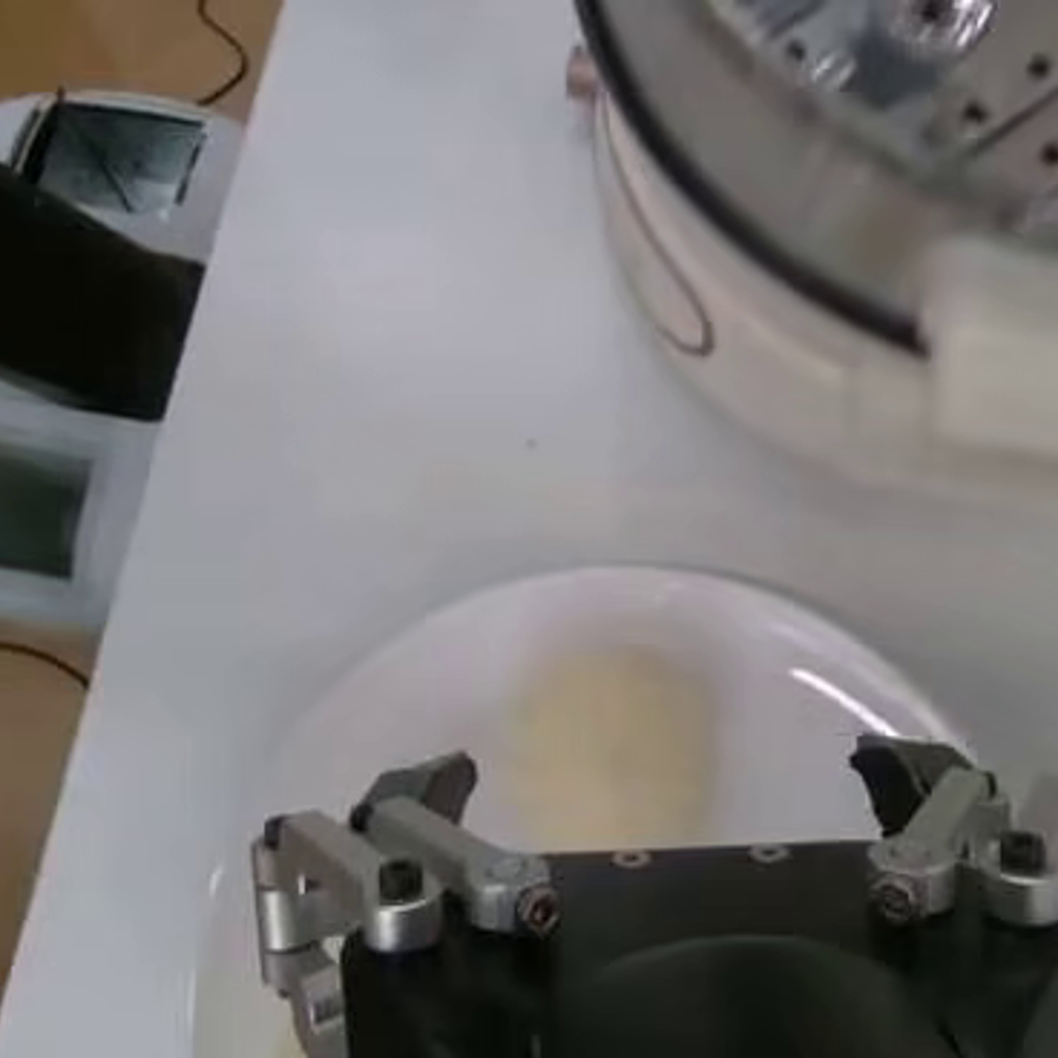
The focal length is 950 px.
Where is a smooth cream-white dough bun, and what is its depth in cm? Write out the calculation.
Location: (613, 723)
Edges: (507, 748), (711, 748)
Size in the image = 711 - 507 = 204 px
Actual size ≈ 7.9 cm
Depth = focal length * actual size / size in the image = 950 * 7.9 / 204 = 36.8 cm
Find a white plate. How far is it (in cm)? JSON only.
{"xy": [803, 688], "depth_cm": 36.7}
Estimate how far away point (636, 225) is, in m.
0.347
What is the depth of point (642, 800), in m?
0.365
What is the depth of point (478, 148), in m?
0.428
